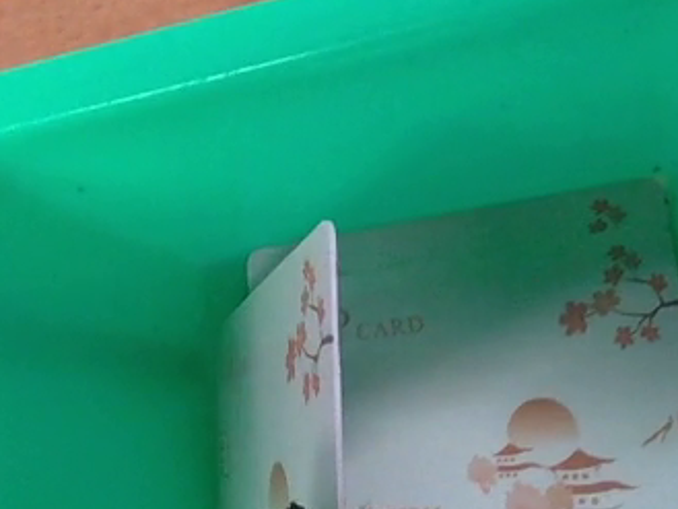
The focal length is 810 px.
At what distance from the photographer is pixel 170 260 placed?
165mm

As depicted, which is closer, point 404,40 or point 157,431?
point 404,40

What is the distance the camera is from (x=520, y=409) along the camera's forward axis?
15.2cm

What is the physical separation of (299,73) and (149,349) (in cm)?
7.4

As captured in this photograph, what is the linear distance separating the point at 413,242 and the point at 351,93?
0.203ft

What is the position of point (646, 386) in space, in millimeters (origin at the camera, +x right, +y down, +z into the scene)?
(55, 24, 146)

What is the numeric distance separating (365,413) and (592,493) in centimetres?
4.5

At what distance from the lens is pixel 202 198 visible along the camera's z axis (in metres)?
0.141

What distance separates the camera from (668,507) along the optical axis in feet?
0.462

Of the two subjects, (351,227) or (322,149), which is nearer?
(322,149)

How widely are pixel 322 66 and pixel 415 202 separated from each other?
59 mm

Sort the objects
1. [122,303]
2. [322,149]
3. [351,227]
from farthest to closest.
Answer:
[351,227]
[122,303]
[322,149]

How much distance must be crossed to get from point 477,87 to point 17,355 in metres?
0.077

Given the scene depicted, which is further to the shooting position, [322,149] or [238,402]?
[238,402]

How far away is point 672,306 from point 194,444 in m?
0.096

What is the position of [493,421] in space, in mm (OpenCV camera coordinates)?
(29, 32, 154)

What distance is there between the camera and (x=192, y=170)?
0.129 meters

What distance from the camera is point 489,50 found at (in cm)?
10.1

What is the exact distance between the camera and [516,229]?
16.0cm

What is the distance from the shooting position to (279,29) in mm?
100

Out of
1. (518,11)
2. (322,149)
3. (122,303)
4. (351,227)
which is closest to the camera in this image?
(518,11)

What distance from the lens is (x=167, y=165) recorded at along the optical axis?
0.126 metres

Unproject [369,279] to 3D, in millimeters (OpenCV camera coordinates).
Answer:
(6, 5, 167)
